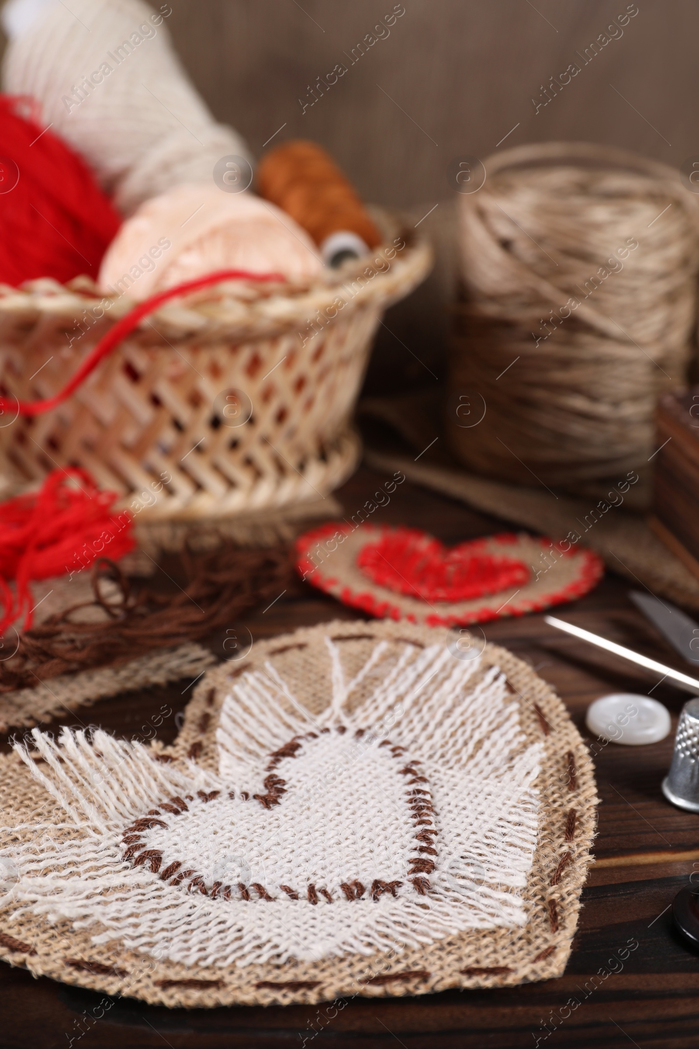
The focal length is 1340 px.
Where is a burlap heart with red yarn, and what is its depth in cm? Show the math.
Position in the image: (443, 573)
Opposite edges: (297, 564), (598, 579)
Apparent size = sqrt((598 - 297)^2 + (579 - 564)^2) = 301 px
Real size: about 7.5 cm
Distance = focal length * real size / apparent size = 1340 * 7.5 / 301 = 33.4 cm
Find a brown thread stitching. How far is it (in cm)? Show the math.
Position in the image: (268, 801)
Opposite edges: (124, 836), (432, 827)
Apparent size = sqrt((432 - 124)^2 + (836 - 827)^2) = 308 px
Real size: about 5.9 cm
Distance = focal length * real size / apparent size = 1340 * 5.9 / 308 = 25.7 cm
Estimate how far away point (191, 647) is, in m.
0.304
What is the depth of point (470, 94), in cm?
46.7
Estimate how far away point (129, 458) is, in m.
0.348
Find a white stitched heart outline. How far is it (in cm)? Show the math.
Position in the image: (301, 821)
Opposite edges: (20, 871), (535, 774)
Apparent size = sqrt((535 - 20)^2 + (871 - 774)^2) = 524 px
Real size: about 10.0 cm
Distance = focal length * real size / apparent size = 1340 * 10.0 / 524 = 25.6 cm
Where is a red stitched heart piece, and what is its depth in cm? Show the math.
Position in the image: (438, 567)
Opposite edges: (358, 556), (528, 579)
Apparent size = sqrt((528 - 358)^2 + (579 - 556)^2) = 172 px
Real size: about 4.3 cm
Distance = focal length * real size / apparent size = 1340 * 4.3 / 172 = 33.5 cm
